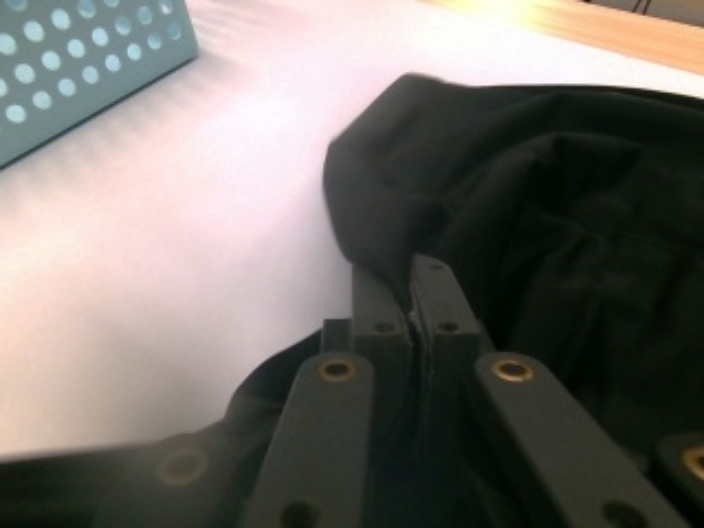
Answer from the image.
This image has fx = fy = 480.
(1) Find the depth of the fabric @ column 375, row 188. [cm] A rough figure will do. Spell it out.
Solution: nineteen centimetres
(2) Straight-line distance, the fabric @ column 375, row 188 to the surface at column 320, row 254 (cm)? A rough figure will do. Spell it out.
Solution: four centimetres
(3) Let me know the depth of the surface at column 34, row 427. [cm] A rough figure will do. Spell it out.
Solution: seventeen centimetres
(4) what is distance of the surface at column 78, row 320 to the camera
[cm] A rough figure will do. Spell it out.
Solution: nineteen centimetres
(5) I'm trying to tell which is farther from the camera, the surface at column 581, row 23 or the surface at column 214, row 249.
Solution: the surface at column 581, row 23
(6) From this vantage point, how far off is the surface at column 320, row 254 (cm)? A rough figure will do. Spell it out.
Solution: twenty centimetres
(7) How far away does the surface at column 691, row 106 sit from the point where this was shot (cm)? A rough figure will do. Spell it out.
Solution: twenty-one centimetres
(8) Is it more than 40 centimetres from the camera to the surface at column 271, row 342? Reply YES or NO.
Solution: NO
